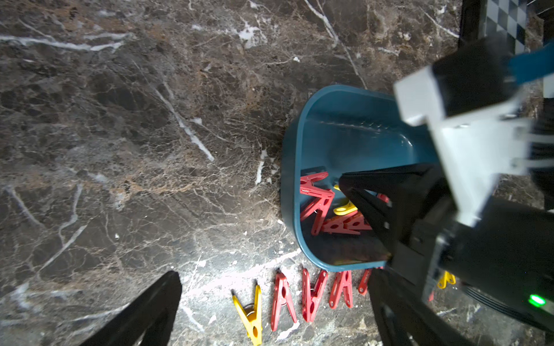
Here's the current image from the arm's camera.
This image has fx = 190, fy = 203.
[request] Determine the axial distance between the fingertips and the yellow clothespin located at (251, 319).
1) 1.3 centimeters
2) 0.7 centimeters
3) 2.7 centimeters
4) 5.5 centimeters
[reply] 4) 5.5 centimeters
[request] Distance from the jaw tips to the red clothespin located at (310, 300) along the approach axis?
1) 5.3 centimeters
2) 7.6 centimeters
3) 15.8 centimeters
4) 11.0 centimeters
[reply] 2) 7.6 centimeters
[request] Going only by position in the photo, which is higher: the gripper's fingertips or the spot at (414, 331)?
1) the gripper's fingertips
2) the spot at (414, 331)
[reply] 1) the gripper's fingertips
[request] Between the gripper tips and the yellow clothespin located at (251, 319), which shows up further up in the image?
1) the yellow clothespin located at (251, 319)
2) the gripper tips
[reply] 2) the gripper tips
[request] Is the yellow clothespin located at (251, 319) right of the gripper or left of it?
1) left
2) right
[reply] 1) left
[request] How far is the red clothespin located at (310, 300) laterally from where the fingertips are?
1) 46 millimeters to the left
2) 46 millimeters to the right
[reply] 2) 46 millimeters to the right
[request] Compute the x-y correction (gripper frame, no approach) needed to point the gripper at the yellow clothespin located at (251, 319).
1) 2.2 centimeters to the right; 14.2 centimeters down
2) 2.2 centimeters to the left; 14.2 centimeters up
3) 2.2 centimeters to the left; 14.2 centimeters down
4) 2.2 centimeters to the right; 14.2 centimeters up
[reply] 3) 2.2 centimeters to the left; 14.2 centimeters down
